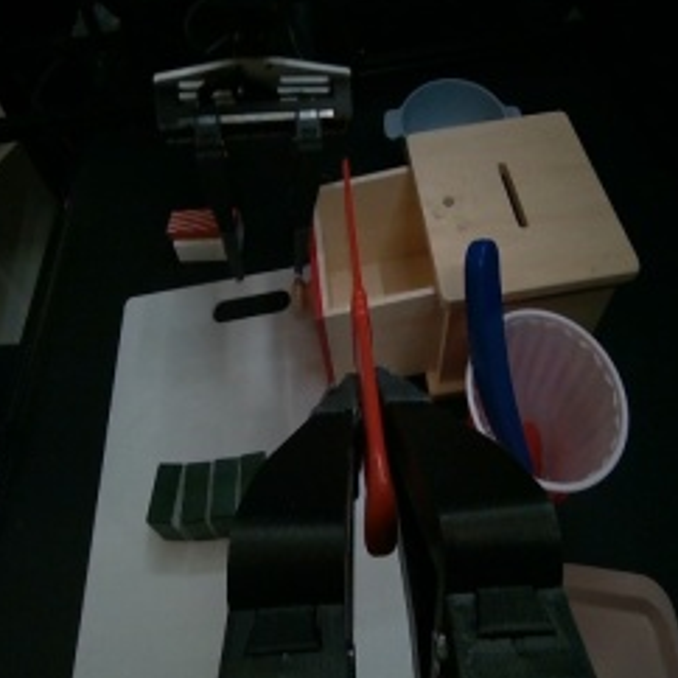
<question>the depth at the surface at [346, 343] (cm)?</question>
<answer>35.7 centimeters</answer>
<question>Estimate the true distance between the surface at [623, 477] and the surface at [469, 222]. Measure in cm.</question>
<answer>20.4 centimeters</answer>
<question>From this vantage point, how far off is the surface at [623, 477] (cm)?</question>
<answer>35.5 centimeters</answer>
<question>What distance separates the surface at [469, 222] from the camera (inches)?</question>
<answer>13.5 inches</answer>
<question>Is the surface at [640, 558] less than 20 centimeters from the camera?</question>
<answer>No</answer>
